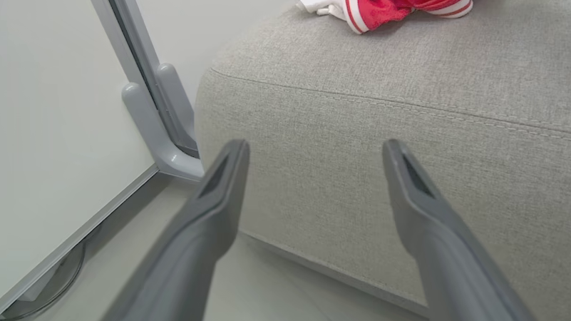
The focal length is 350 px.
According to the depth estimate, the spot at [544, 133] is 0.213 meters from the camera.
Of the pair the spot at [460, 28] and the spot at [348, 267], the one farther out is the spot at [348, 267].
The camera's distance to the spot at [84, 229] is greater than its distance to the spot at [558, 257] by 0.392 meters.
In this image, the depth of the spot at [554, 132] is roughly 0.210 meters.
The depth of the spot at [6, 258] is 0.531 meters.
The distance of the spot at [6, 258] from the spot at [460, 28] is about 0.649 meters.
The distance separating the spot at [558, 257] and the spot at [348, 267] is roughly 0.209 meters.
